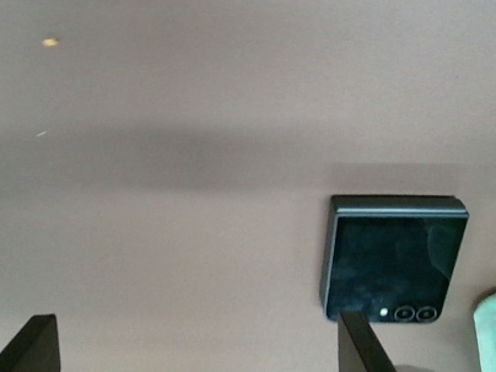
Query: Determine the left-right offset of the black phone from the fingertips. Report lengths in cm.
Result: 10.2 centimetres to the right
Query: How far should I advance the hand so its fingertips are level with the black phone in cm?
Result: around 9.9 centimetres
